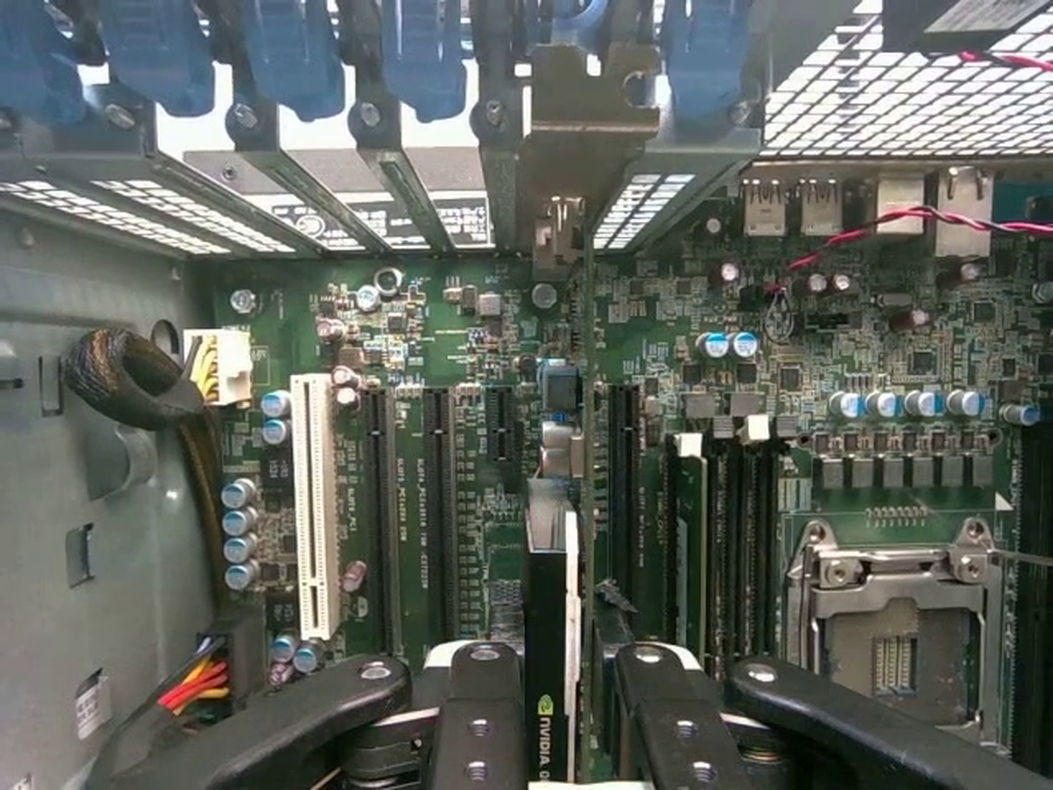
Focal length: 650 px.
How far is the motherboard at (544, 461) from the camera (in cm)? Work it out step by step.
True size ≈ 27.3 cm
Edges: (223, 451), (1019, 477)
Size in pixels = √((1019 − 223)² + (477 − 451)²) = 796 px
Distance from the camera = focal length × true size / size in pixels = 650 × 27.3 / 796 = 22.3 cm
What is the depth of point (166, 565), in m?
0.20
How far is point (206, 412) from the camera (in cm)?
20.7
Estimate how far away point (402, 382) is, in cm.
21.7
